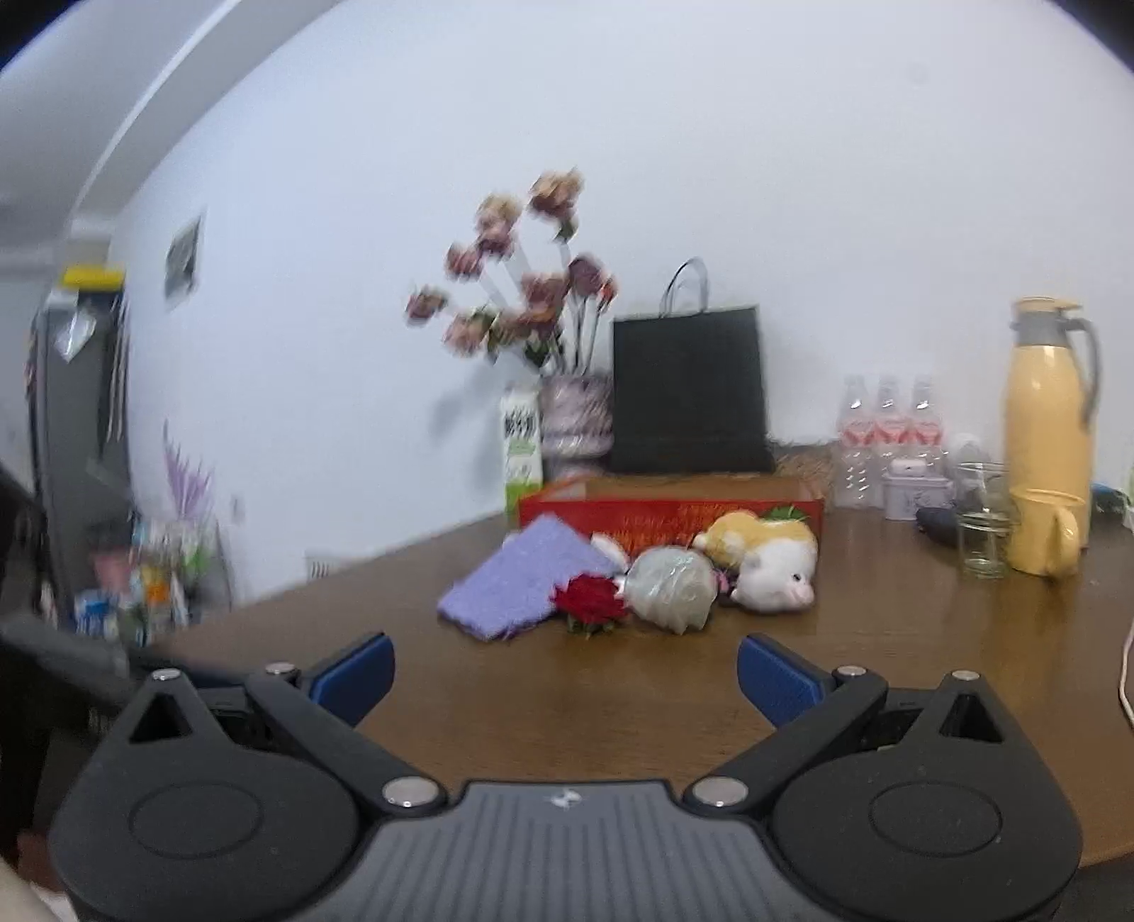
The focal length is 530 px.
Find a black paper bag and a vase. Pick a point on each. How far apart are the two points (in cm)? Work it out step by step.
Black paper bag: pixel (687, 376), depth ≈ 80.4 cm
Vase: pixel (576, 420), depth ≈ 88.3 cm
Gap across the image ≈ 18.5 cm
Depth gap = 88.3 − 80.4 = 7.9 cm
Distance = √(gap across the image² + depth gap²) = √(18.5² + 7.9²) = 20.1 cm
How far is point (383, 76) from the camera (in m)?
1.053
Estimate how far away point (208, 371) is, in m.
1.537
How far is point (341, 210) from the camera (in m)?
1.173
